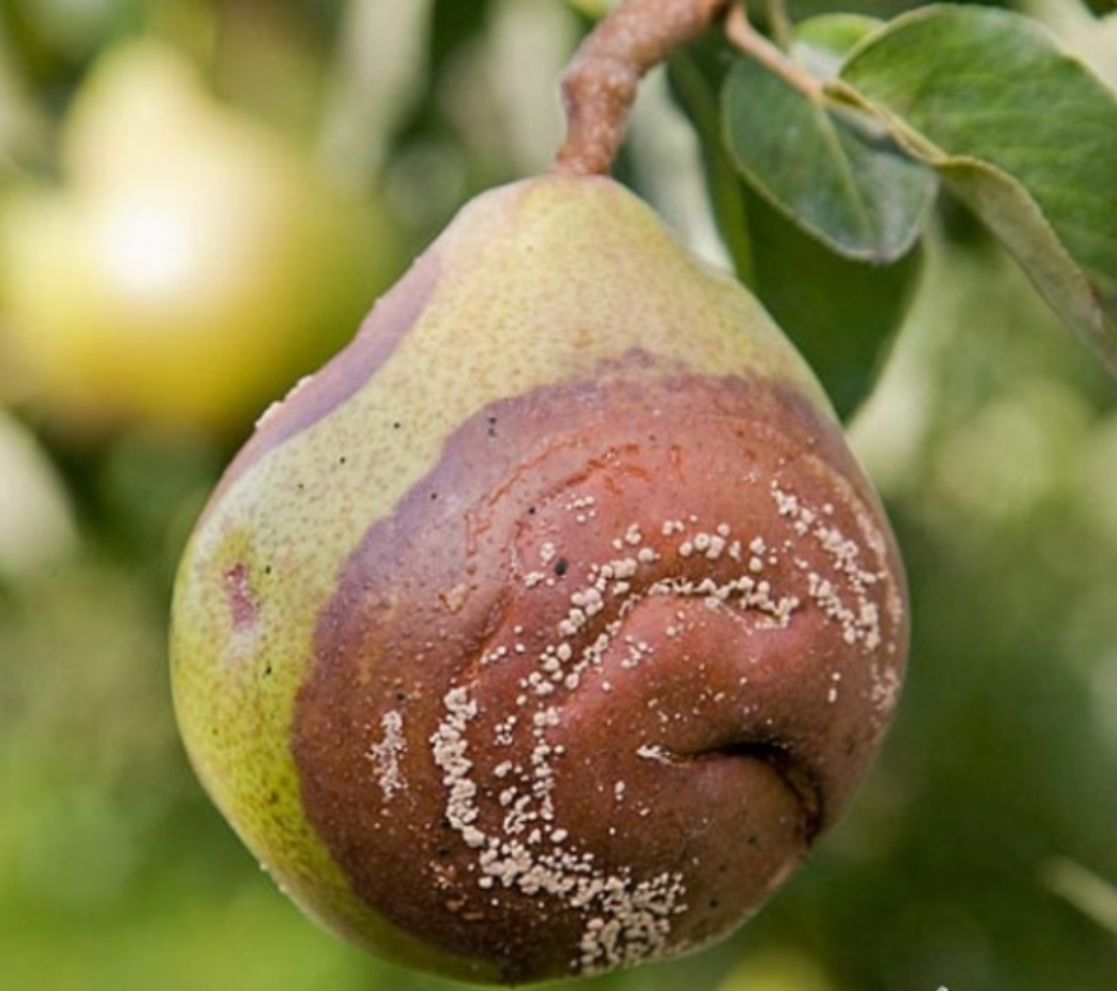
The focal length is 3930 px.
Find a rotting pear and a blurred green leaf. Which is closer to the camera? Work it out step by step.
Rotting pear: pixel (540, 604), depth: about 36.2 cm
Blurred green leaf: pixel (788, 254), depth: about 46.7 cm
Depths: 36.2 < 46.7
Closer: rotting pear
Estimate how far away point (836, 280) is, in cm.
46.5
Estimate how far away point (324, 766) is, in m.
0.368
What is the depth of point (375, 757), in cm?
36.5
